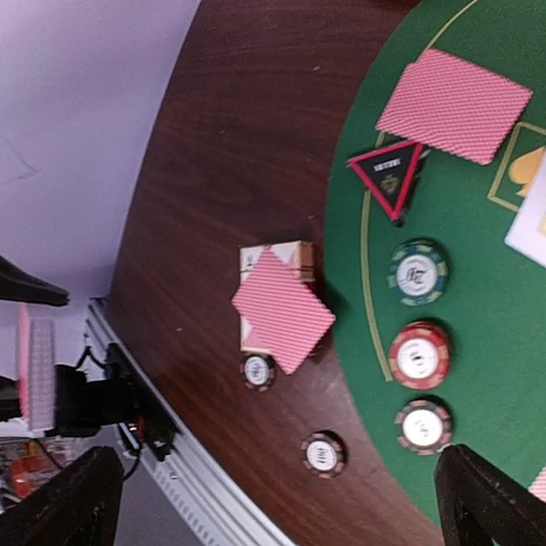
- If the gripper moves 10cm in the direction it points, is it still short of the face-down card at pixel [453, 105], or not?
- yes
- Fingertips to the red-black triangle marker at pixel [390, 176], what's the distance? Answer in cm.
- 21.7cm
- What lateral and vertical jog brings the TCP onto the line toward the face-down card at pixel [453, 105]? Answer in cm.
- right by 12.0cm; up by 9.9cm
